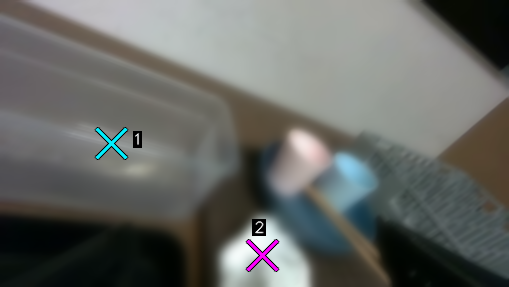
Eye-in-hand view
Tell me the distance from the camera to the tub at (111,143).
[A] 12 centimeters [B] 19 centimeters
B

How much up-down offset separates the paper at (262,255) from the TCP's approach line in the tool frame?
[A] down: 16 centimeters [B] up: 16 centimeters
A

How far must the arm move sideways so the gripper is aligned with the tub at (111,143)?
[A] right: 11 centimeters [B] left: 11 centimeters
B

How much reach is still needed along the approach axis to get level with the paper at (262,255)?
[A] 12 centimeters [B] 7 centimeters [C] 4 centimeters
A

